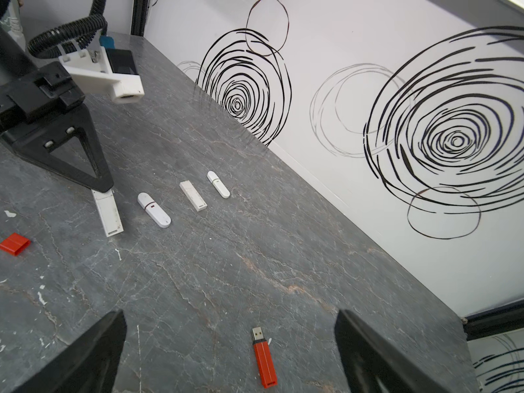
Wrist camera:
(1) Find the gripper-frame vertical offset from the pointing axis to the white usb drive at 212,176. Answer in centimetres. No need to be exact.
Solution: down by 7
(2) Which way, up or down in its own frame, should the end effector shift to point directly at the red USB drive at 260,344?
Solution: down
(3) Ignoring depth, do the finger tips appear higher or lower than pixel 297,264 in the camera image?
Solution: lower
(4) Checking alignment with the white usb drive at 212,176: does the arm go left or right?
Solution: left
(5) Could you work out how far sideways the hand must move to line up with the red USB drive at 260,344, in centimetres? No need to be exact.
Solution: right by 3
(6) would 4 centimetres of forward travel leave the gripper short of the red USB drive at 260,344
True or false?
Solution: true
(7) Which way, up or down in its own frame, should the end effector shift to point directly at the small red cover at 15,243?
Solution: down
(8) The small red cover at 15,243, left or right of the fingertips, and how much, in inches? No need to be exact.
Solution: left by 8
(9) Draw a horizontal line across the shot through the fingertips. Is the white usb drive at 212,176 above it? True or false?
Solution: true
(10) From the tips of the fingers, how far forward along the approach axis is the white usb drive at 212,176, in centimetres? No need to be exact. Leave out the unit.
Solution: 32
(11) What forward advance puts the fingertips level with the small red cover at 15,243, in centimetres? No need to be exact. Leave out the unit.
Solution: 11
